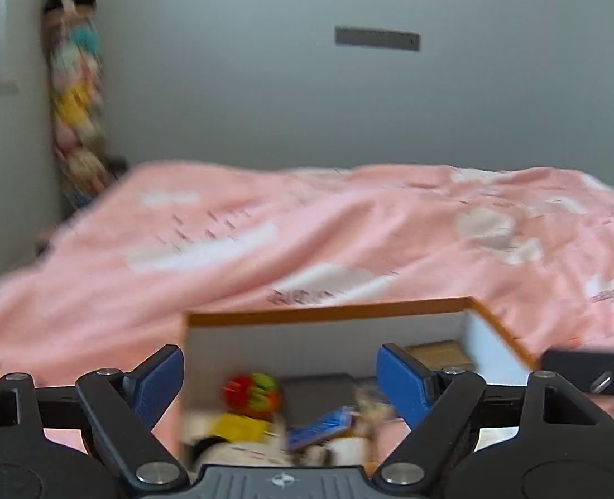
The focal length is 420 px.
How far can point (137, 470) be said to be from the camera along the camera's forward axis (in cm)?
5.8

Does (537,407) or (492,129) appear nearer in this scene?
(537,407)

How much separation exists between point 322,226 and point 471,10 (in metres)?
1.840

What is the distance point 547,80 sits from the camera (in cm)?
186.3

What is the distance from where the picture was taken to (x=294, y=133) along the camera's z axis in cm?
197.1

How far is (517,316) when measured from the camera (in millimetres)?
496

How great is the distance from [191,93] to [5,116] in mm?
895

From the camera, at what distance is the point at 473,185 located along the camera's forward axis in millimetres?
1095

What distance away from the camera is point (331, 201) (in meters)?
0.649

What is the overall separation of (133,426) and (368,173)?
1045mm

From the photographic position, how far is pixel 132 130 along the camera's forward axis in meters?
1.929

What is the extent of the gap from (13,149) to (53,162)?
0.323 meters

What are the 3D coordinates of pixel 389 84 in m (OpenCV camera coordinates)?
(0.407, -0.798, 1.894)

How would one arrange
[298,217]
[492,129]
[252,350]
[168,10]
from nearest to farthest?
[252,350] < [298,217] < [168,10] < [492,129]

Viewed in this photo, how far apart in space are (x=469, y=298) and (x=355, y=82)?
5.622 ft

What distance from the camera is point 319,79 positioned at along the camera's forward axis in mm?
1881

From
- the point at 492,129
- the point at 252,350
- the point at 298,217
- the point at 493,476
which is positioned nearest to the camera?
the point at 493,476

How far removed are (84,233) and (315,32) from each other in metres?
1.560

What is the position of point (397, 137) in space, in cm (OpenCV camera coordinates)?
(44.9, -55.4, 198.5)

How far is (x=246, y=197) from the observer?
0.865 meters

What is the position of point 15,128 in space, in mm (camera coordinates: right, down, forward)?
(-1256, -536, 1439)

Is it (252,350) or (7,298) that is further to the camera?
(7,298)
